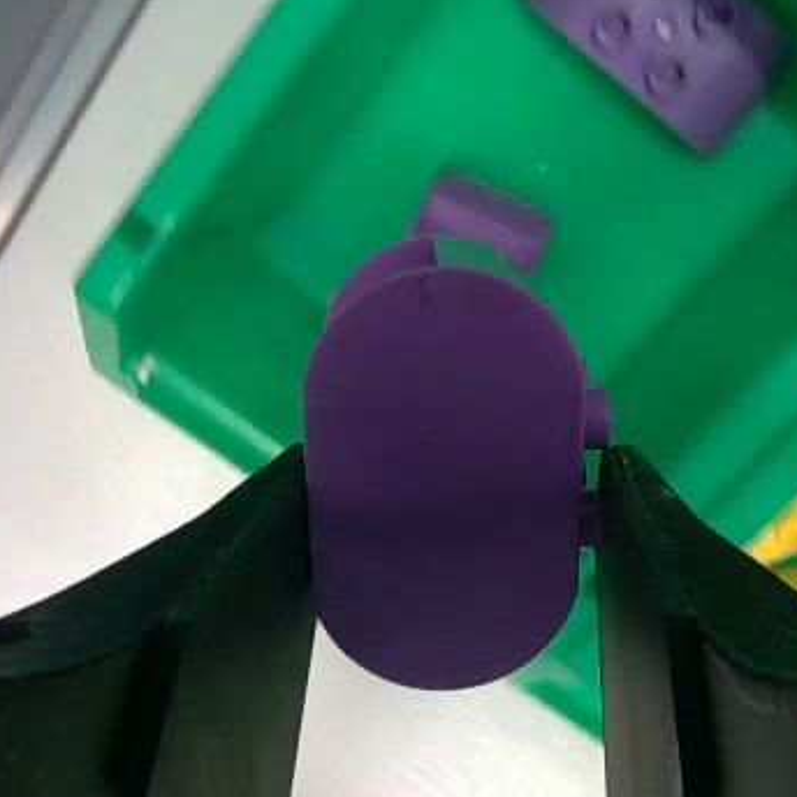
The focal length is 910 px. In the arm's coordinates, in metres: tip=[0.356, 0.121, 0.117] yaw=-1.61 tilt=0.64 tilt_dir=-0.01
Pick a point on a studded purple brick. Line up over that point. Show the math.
Studded purple brick: pixel (661, 17)
Spot straight below the gripper: (451, 469)
Gap right in the picture: about 0.043 m
Gap up in the picture: about 0.080 m
Picture right, in the arm's axes = (cos(yaw), sin(yaw)) = (cos(-1.61), sin(-1.61)) = (-0.039, -0.999)
Picture up, in the arm's axes = (-sin(yaw), cos(yaw)) = (0.999, -0.039)
Move = gap right * picture right + gap up * picture up = 0.043 * (-0.039, -0.999) + 0.080 * (0.999, -0.039) = (0.078, -0.046) m
New position = tip + move = (0.356, 0.121) + (0.078, -0.046) = (0.434, 0.075) m
Length of the move = sqrt(0.078^2 + (-0.046)^2) = 0.091 m
Lined up before the move (within 0.02 m)? 0.091 >= 0.02, so no
